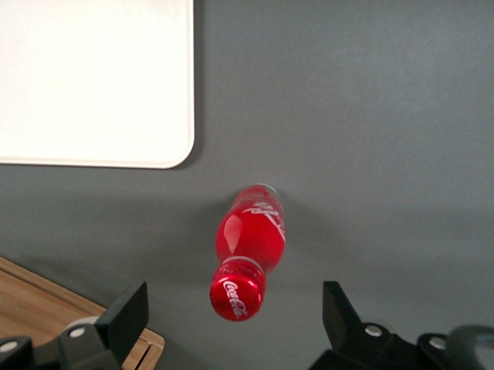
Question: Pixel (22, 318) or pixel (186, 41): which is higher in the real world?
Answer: pixel (22, 318)

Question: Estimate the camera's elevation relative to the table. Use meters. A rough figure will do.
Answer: 0.32 m

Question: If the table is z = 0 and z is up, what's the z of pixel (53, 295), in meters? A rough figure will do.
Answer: 0.02 m

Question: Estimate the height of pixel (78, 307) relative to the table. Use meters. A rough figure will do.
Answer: 0.02 m

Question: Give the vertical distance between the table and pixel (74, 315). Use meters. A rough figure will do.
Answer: 0.03 m

